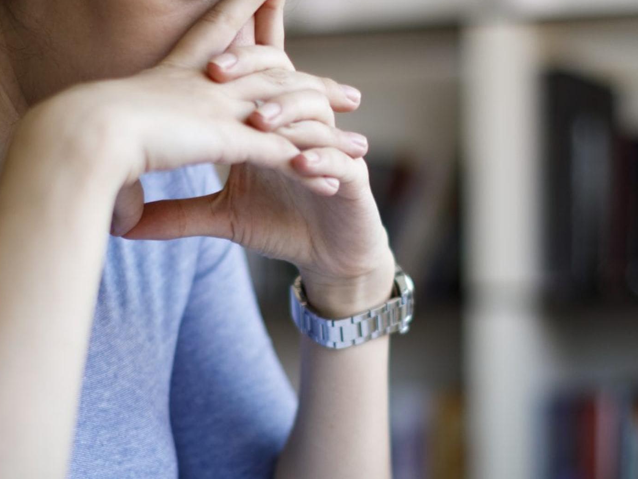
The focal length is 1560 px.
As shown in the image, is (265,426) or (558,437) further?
(558,437)

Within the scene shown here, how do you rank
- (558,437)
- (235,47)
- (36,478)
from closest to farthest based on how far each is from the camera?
(36,478) → (235,47) → (558,437)

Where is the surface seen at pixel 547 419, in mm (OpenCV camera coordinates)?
(392, 309, 2662)

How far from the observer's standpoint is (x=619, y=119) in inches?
112

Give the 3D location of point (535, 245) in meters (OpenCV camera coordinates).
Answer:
(0.37, 0.01, 2.67)

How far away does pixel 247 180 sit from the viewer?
123 cm

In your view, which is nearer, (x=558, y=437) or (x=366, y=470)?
(x=366, y=470)

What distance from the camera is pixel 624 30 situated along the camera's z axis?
2.82m

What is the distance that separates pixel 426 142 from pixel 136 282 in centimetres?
183

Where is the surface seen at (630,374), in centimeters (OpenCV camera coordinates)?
(57, 25, 285)

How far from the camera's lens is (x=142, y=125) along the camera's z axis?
2.95ft

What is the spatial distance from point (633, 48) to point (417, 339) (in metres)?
0.68

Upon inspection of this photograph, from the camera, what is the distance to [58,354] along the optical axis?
2.61 ft

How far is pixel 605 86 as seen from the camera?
9.12 feet

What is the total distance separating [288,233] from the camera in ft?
3.99

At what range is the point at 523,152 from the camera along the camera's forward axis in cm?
268

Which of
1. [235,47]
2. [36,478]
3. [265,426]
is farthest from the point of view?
[265,426]

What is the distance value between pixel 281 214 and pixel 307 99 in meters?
0.16

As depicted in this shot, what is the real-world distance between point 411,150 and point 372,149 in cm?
11

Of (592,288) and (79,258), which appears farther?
(592,288)

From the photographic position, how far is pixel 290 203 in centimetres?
122

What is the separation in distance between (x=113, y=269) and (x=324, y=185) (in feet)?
0.80

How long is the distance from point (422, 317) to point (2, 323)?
2.19 metres
